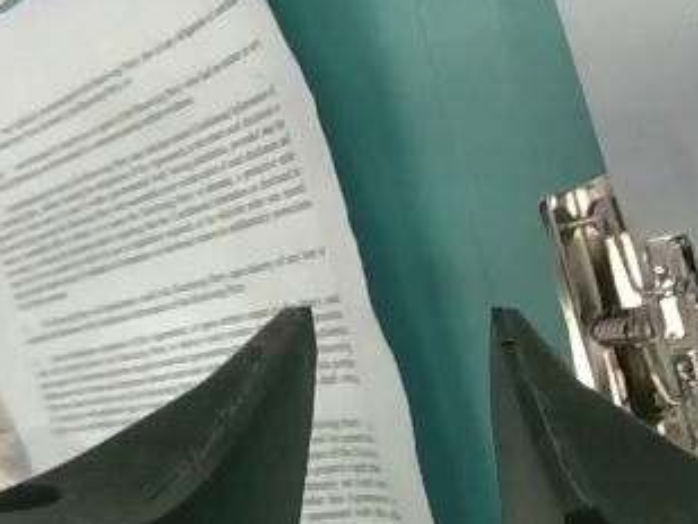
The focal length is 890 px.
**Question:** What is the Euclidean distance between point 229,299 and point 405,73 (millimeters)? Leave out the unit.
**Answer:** 92

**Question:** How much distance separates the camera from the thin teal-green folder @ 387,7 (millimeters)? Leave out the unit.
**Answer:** 212

